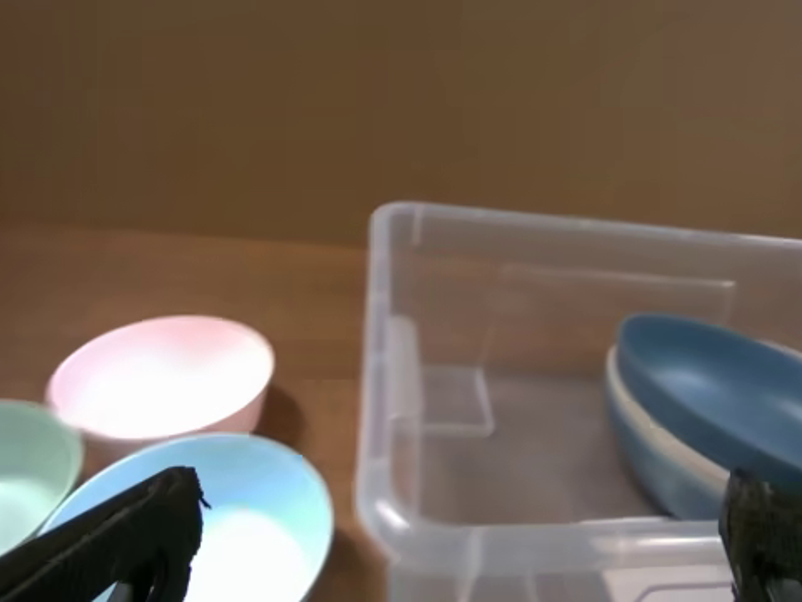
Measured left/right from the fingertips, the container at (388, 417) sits twenty-five millimetres left.
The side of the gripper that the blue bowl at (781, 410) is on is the right.
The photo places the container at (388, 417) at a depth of one hundred eighty-six millimetres.
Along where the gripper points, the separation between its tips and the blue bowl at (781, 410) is two hundred fifty-two millimetres.
